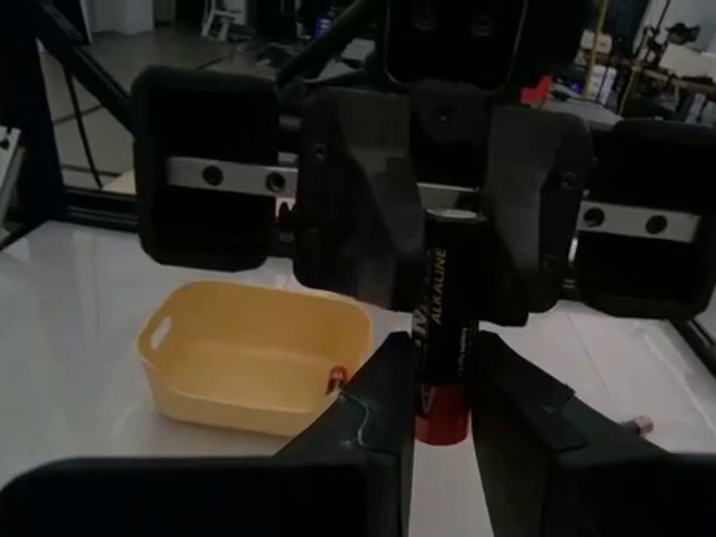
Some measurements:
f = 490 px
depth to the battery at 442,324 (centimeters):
9.0
